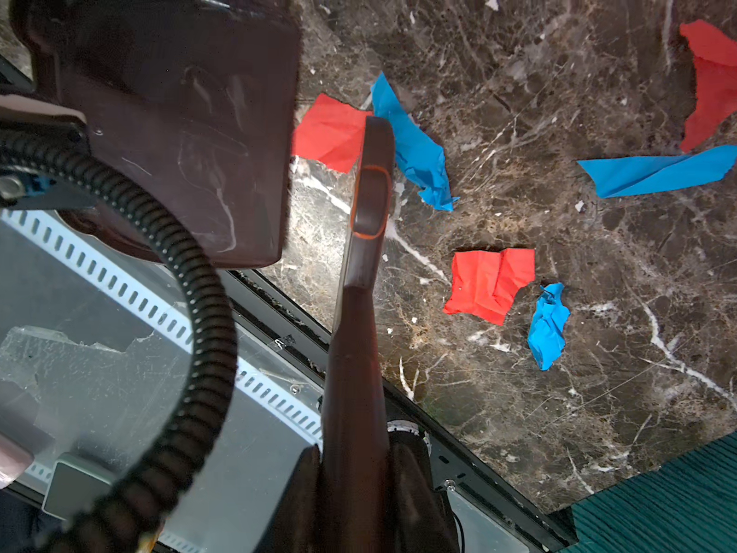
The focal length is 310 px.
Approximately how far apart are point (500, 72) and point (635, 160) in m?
0.119

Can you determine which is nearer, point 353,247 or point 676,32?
point 353,247

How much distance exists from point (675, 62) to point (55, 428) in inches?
27.98

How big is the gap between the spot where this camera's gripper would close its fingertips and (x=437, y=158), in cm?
21.0

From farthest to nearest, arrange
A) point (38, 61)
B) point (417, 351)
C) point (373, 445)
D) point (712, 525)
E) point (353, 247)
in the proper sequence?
1. point (712, 525)
2. point (417, 351)
3. point (38, 61)
4. point (353, 247)
5. point (373, 445)

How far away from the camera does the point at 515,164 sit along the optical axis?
0.246 meters

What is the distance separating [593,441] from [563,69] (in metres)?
0.357

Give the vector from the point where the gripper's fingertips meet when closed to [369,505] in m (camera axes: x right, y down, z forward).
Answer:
(0.006, -0.003, -0.020)

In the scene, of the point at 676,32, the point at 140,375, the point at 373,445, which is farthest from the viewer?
the point at 140,375

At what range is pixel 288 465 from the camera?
0.392 m

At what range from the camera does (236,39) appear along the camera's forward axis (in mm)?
212

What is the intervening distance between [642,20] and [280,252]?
29.3cm

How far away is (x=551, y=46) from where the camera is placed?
217 mm

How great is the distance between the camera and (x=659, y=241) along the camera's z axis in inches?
10.51

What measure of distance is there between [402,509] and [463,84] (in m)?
0.242

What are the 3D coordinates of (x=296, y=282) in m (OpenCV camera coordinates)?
(-0.069, 0.006, 0.291)

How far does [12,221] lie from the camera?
27.1 centimetres

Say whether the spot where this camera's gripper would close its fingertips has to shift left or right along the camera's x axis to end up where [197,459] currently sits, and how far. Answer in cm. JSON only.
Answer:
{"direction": "left", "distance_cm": 2.8}

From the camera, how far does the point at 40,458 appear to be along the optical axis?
40.6 cm

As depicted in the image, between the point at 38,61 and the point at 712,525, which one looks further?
the point at 712,525

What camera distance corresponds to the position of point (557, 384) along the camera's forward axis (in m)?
0.328

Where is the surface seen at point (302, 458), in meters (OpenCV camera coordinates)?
(-0.018, 0.047, 0.083)

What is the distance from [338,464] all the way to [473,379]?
283mm

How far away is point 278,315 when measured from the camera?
305mm

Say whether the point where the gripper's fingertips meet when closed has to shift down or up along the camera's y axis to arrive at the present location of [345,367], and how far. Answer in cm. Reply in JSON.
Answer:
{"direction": "up", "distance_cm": 2.4}

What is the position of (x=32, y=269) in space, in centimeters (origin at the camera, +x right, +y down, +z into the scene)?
(-33.4, -0.7, 28.9)

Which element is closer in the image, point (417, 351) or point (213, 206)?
point (213, 206)
